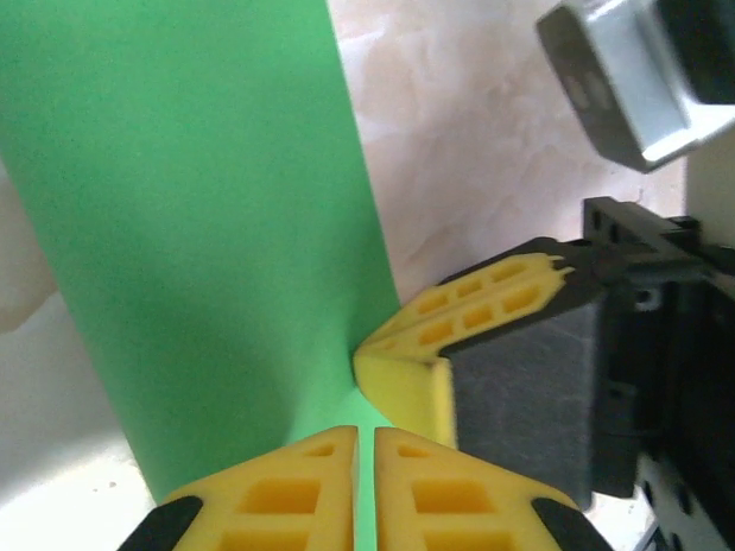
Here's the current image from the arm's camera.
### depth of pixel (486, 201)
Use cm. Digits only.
17.3

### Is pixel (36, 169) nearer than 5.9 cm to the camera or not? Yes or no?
no

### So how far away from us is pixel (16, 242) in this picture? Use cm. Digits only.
9.0

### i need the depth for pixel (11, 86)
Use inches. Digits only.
3.4

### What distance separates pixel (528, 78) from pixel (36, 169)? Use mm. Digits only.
167

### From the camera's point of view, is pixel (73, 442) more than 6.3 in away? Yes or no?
no

